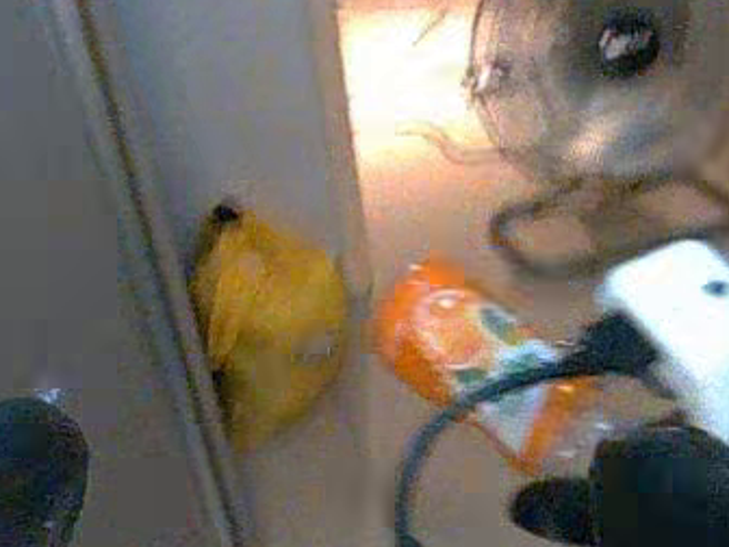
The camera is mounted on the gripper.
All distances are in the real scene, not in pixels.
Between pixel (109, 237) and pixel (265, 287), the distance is 39.2 cm.
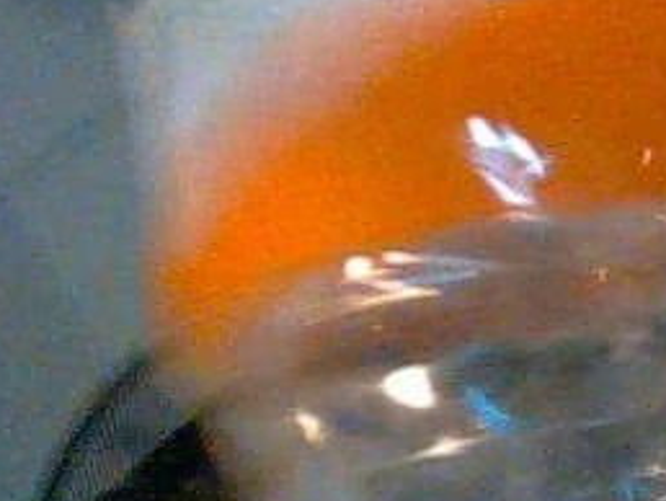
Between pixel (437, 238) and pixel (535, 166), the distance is 0.8 cm.
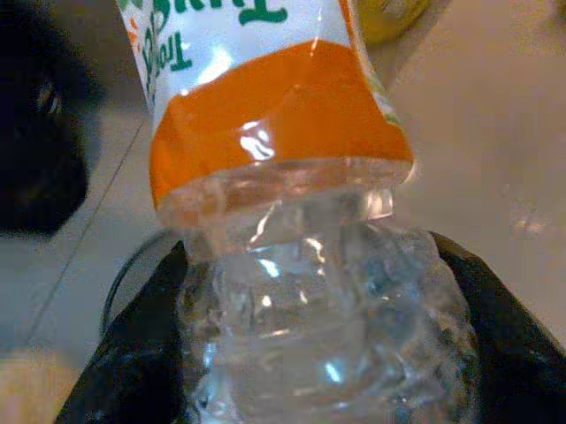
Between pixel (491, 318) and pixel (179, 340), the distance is 5.5 cm.
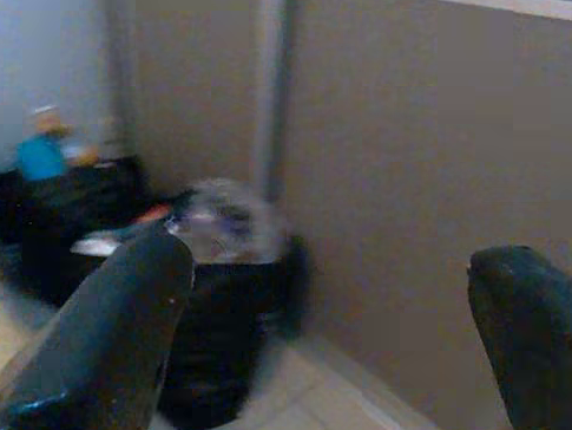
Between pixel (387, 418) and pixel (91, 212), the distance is 76.8 cm.
